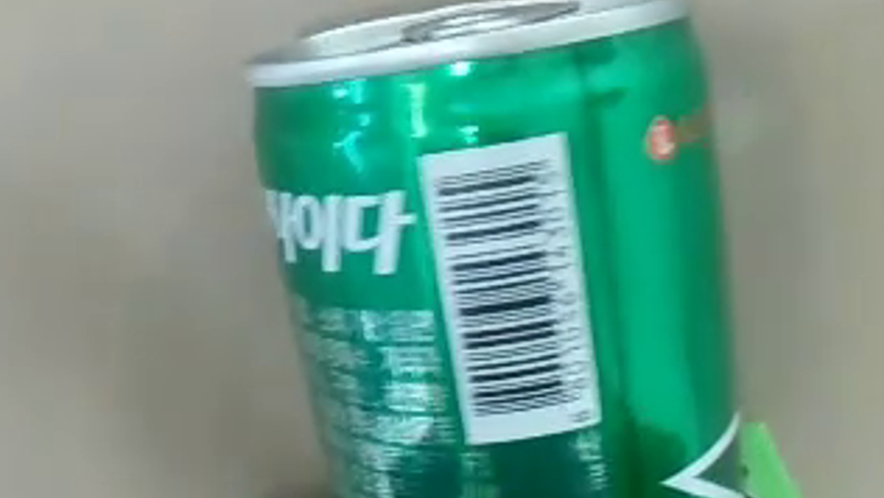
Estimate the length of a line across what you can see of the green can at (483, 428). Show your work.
Physical size ≈ 4.5 cm
Endpoints: (325, 447), (733, 400)
Size in pixels = √((733 - 325)² + (447 - 400)²) = 411 px
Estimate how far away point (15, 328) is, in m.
0.146
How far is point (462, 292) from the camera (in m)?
0.094
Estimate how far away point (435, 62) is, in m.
0.090
